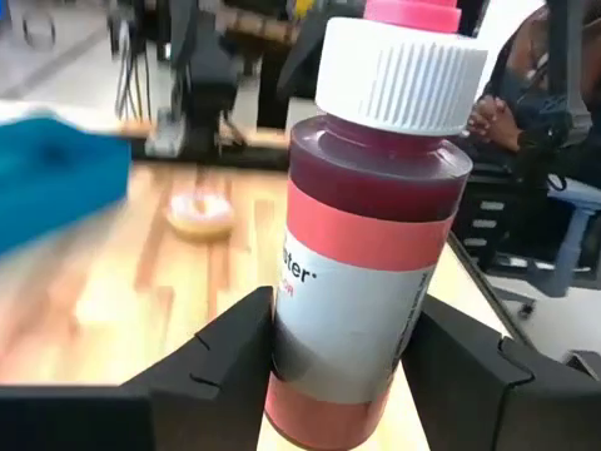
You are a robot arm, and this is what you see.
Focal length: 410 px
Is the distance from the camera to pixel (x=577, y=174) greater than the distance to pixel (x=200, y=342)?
yep
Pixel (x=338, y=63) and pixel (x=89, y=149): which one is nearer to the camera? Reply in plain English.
That's pixel (x=338, y=63).
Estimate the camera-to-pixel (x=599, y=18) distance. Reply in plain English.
About 104.3 cm from the camera.
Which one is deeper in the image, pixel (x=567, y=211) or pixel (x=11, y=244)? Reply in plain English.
The more distant is pixel (x=567, y=211).
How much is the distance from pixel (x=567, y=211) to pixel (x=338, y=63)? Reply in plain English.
Estimated: 127.0 cm.
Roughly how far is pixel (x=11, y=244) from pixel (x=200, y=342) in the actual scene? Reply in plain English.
Estimated: 45.2 cm.
